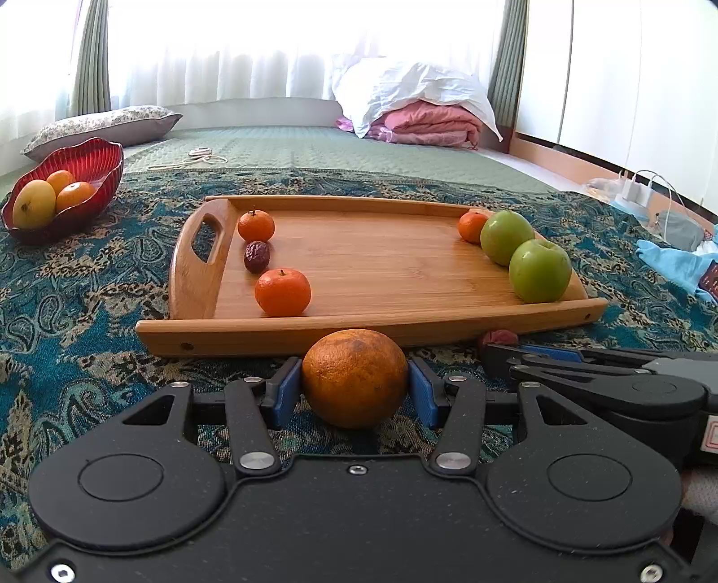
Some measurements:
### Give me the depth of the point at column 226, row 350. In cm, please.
18.2 centimeters

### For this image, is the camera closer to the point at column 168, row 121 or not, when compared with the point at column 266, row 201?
nope

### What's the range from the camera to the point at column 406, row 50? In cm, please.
144.2 centimeters

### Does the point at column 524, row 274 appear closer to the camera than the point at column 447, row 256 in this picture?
yep

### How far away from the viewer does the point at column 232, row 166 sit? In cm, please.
62.5 centimeters

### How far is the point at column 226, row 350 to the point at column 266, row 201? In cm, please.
25.0 centimeters

